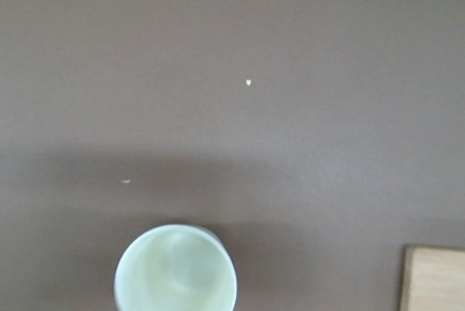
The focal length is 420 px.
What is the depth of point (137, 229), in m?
0.339
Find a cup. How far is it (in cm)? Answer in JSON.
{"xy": [174, 279], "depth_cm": 33.6}
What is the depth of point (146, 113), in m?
0.337
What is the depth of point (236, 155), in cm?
33.4
